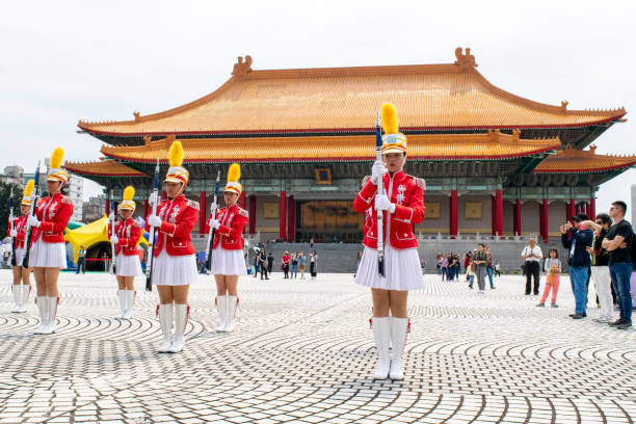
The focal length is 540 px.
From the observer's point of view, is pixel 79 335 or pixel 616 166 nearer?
pixel 79 335

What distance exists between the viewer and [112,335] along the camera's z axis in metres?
6.55

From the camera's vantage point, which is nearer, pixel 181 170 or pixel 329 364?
pixel 329 364

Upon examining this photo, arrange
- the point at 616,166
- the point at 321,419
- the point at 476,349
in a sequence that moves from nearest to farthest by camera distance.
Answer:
the point at 321,419
the point at 476,349
the point at 616,166

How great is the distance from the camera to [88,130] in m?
37.4

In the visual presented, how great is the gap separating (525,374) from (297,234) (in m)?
33.0

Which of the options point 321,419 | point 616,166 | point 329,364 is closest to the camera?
point 321,419

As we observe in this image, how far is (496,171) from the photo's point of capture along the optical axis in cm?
3192

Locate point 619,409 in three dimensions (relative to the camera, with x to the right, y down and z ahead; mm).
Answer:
(2070, 1358, 3684)

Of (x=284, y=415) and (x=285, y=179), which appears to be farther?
(x=285, y=179)

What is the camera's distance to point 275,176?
112 ft

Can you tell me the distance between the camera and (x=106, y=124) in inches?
1512

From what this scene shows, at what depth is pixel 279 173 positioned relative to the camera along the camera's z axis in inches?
1335

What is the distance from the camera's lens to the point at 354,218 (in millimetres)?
37375

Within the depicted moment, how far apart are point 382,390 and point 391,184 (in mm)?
1816

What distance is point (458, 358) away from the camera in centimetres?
540

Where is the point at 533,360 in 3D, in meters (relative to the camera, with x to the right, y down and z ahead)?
(2.15, 1.48, 5.37)

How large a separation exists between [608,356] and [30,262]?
6.82 m

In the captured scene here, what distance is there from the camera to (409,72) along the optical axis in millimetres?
40875

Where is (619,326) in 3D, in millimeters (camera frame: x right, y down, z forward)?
(4404, 1675, 7836)

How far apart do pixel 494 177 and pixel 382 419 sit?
1208 inches

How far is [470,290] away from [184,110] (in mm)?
29596

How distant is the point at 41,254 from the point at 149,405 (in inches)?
159
